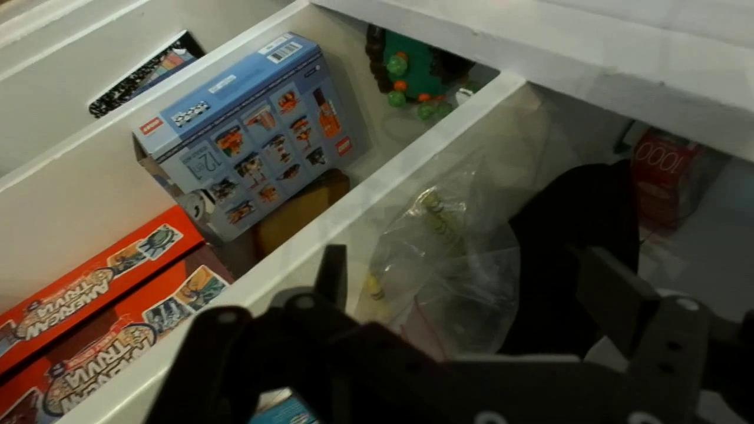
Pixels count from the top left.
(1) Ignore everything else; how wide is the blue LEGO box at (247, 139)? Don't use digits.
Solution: twenty centimetres
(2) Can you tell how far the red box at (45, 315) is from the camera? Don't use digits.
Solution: forty-one centimetres
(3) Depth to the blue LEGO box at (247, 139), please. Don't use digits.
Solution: forty-three centimetres
